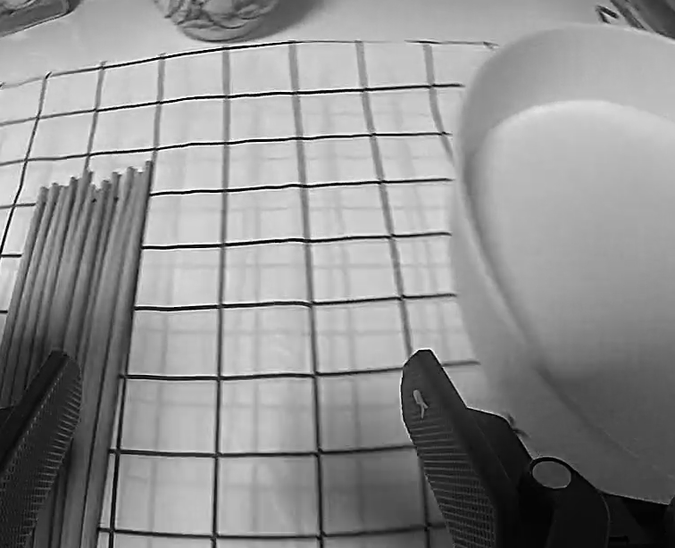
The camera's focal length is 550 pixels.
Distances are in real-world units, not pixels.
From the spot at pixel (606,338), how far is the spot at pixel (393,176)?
6.3 inches
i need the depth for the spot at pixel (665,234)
11.3 inches
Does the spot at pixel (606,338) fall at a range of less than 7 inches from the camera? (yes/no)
no
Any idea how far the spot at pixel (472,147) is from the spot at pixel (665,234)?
5.2 inches
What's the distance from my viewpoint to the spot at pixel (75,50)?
16.0 inches
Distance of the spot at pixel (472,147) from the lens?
11.8 inches
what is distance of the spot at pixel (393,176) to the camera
13.1 inches
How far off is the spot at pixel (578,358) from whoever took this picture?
9.7 inches
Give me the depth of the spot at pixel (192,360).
10.5 inches
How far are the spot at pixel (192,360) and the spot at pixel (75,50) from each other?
12.4 inches
